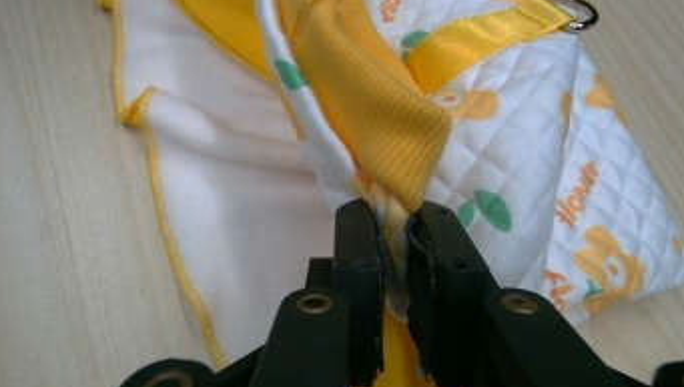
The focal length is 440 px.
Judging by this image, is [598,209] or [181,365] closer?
[181,365]

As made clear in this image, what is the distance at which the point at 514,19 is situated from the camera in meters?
0.14

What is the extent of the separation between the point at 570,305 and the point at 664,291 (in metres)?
0.06

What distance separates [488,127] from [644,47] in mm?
166

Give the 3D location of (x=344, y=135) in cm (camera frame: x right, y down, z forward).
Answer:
(0.1, -1.3, 10.0)

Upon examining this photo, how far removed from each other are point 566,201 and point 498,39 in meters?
0.06

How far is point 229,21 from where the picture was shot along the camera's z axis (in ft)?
0.56

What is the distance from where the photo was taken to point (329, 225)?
5.83 inches

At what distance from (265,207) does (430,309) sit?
3.43 inches

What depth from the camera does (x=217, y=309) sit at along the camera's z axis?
139mm

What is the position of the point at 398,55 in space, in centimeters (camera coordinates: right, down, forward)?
(1.9, -4.6, 14.5)

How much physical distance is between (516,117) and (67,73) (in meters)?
0.15

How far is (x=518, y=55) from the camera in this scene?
0.13 metres

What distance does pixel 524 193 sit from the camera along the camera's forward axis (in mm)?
103

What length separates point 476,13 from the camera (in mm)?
150

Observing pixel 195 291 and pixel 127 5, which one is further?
pixel 127 5

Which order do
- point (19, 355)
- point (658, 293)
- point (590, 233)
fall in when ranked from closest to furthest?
point (19, 355) → point (590, 233) → point (658, 293)

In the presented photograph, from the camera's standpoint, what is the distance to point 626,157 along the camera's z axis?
6.32 inches

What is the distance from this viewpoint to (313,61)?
0.10m

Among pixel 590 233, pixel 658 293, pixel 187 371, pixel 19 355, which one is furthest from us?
pixel 658 293

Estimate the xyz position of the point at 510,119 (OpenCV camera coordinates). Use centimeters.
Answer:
(4.3, -1.9, 11.2)

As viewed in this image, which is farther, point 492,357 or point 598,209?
point 598,209

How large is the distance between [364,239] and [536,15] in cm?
10.0
